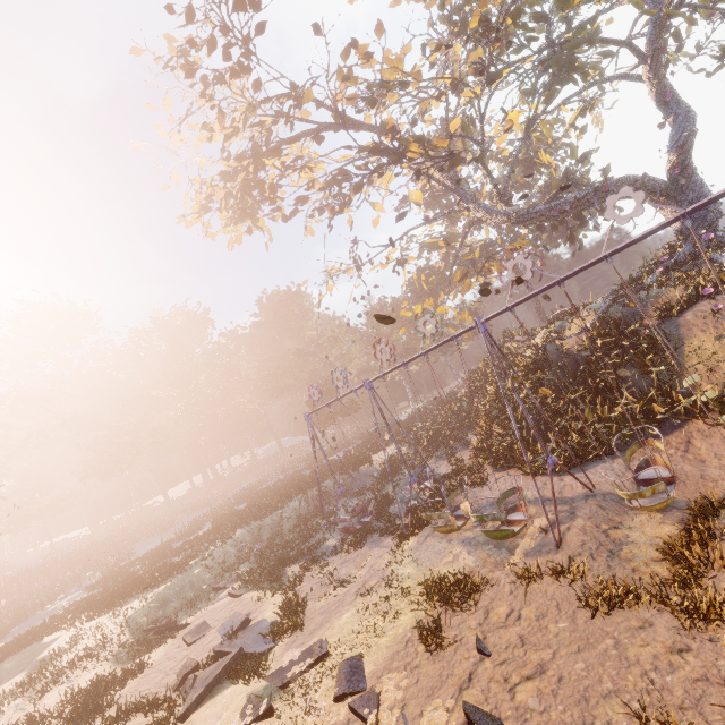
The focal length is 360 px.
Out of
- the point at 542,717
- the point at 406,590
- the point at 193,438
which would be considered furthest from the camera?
the point at 193,438

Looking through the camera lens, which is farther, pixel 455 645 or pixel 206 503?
pixel 206 503

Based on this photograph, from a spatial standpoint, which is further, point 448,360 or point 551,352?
point 448,360

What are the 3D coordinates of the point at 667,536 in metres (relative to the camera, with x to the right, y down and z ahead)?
(7.24, 4.12, 8.59)

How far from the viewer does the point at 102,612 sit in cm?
1983

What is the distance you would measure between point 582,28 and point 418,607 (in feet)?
75.5

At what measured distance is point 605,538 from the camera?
9086 mm

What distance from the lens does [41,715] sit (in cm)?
1243

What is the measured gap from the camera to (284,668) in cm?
946

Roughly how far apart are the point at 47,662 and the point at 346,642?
16.8 m

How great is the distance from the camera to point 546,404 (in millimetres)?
15523

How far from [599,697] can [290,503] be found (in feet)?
75.5

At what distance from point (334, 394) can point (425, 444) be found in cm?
2040

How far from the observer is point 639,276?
66.3ft

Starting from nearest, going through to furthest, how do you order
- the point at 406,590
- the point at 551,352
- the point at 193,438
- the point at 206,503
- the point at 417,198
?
1. the point at 406,590
2. the point at 551,352
3. the point at 417,198
4. the point at 206,503
5. the point at 193,438

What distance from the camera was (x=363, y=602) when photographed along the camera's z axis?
10.8 metres

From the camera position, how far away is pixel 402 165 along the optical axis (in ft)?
63.0

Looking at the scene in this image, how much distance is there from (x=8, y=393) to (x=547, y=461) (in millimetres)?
66800

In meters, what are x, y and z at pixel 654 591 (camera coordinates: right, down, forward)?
(5.80, 4.56, 7.21)

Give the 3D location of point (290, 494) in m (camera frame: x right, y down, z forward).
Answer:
(-5.75, 10.55, 28.98)

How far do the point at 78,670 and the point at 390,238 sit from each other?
20.4m

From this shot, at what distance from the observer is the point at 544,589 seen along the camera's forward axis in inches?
316

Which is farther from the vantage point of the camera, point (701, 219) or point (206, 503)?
point (206, 503)
